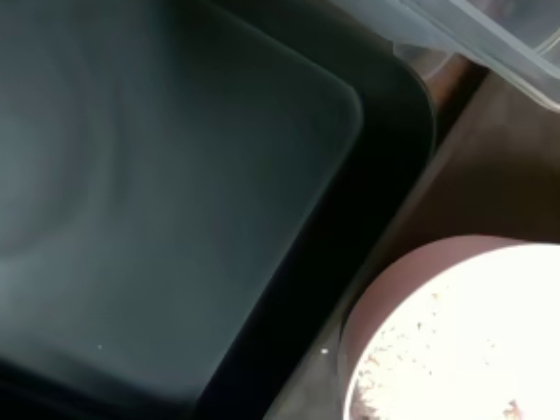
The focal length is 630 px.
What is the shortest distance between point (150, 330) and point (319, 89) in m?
0.11

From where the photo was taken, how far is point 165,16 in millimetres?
215

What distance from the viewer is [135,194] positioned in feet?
0.75

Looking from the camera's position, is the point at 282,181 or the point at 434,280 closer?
the point at 434,280

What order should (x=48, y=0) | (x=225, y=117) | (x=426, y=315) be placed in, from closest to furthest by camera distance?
(x=48, y=0), (x=225, y=117), (x=426, y=315)

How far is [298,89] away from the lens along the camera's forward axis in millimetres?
231

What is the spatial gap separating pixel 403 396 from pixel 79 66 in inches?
7.04

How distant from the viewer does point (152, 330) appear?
0.24 metres

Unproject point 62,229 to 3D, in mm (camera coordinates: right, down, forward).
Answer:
(-82, 7, 226)

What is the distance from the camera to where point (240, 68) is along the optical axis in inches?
8.86

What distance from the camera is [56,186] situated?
0.727 feet

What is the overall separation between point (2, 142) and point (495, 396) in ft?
0.73

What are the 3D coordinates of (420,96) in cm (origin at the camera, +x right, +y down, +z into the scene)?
(4.3, -3.5, 20.3)

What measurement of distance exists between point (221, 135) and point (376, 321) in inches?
3.41

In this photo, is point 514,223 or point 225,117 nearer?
point 225,117

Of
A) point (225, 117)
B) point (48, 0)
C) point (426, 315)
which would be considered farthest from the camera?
point (426, 315)

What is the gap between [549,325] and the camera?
0.26 m

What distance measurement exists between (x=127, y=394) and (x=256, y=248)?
3.21 inches

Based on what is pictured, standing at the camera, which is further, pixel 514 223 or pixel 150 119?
pixel 514 223

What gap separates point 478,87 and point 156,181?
125 mm

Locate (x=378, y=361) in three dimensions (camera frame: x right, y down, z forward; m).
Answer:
(0.038, 0.060, 0.248)

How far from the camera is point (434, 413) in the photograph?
0.863ft

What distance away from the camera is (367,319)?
0.764 ft
